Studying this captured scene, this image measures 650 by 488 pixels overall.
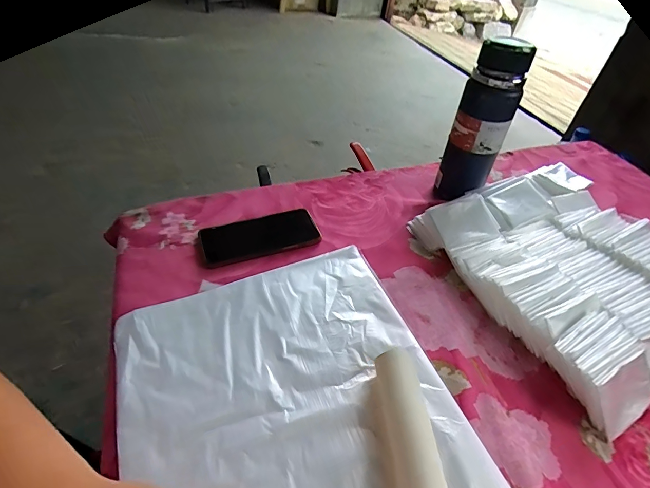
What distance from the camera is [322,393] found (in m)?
0.384

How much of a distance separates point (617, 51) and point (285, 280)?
149.8cm

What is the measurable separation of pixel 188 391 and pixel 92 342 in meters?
0.744

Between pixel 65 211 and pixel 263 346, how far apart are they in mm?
1035

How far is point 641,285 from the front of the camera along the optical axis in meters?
0.453

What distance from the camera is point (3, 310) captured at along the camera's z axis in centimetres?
103.1

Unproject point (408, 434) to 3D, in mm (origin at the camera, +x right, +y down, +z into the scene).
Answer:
(72, 163, 327)

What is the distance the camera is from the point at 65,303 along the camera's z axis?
1.079 m

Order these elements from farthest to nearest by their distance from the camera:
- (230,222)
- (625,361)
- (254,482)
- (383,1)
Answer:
(383,1)
(230,222)
(625,361)
(254,482)

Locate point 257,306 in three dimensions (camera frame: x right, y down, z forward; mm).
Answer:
(-79, 73, 447)

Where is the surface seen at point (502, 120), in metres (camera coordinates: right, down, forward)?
(0.243, -0.169, 0.526)

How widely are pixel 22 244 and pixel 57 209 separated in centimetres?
15.3

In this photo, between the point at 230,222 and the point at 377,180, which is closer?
the point at 230,222

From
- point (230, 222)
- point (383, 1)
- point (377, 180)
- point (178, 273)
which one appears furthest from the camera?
point (383, 1)

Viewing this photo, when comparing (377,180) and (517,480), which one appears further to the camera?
(377,180)

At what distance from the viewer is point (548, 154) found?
2.450ft

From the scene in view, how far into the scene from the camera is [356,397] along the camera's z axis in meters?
0.383

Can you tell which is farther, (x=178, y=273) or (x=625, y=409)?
(x=178, y=273)

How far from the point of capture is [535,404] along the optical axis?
1.291ft

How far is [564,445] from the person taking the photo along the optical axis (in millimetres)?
367

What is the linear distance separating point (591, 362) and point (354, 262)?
0.276 metres

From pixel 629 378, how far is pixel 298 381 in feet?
1.079

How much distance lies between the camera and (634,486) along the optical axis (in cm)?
34.3
